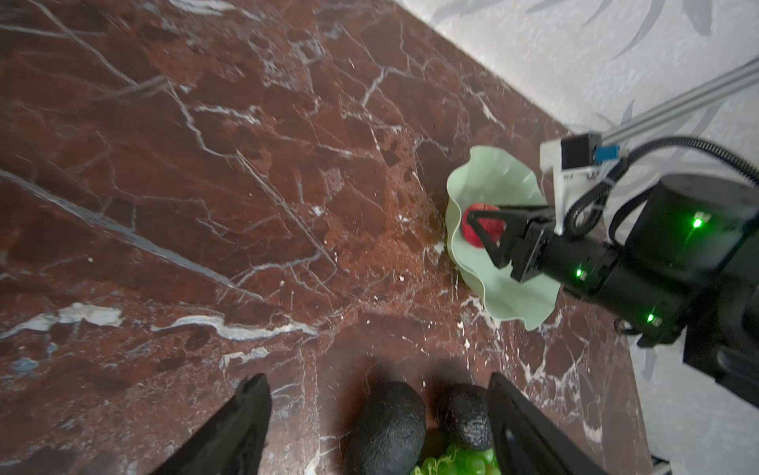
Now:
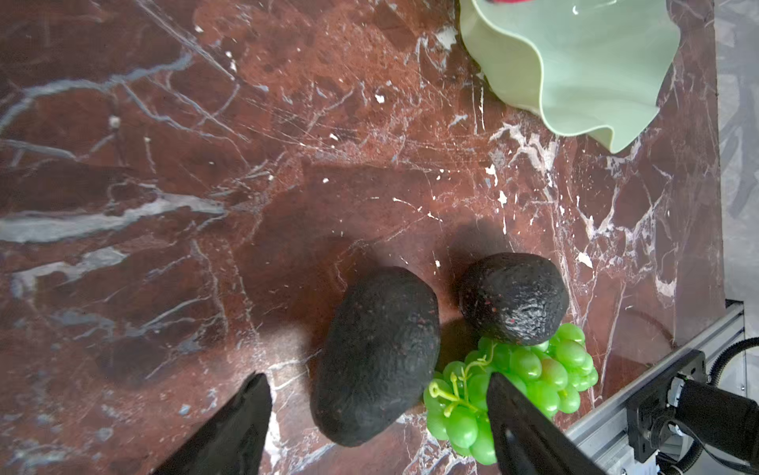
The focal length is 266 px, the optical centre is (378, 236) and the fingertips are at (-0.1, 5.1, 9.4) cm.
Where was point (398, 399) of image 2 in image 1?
[400, 466]
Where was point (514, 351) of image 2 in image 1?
[469, 455]
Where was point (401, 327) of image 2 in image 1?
[405, 419]
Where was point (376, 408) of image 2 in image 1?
[387, 468]
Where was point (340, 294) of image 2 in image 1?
[365, 395]
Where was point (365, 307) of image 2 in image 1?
[387, 404]
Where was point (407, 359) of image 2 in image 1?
[408, 440]
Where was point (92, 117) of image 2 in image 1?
[274, 281]
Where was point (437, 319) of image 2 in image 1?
[425, 421]
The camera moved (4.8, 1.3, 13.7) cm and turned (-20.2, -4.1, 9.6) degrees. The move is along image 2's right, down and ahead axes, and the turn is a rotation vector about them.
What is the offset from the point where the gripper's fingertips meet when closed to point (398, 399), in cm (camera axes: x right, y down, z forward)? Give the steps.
Same point in image 1: (400, 466)
Lens distortion: small, but non-square pixels can throw off triangulation
Estimated depth ≈ 12.6 cm
Right of the camera ≈ 1.0 cm
Down from the camera ≈ 7.2 cm
Offset = (right, down, depth) - fingertips = (1.0, 7.2, 12.6) - (-0.1, 5.1, 9.4) = (1.1, 2.1, 3.2) cm
Between the fingers? no
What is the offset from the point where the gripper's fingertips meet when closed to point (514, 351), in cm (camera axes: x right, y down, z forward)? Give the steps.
Same point in image 1: (469, 455)
Lens distortion: small, but non-square pixels can throw off triangulation
Estimated depth ≈ 17.6 cm
Right of the camera ≈ 9.0 cm
Down from the camera ≈ 7.1 cm
Offset = (right, down, depth) - fingertips = (9.0, 7.1, 17.6) - (-0.1, 5.1, 9.4) = (9.1, 2.0, 8.2) cm
Between the fingers? no
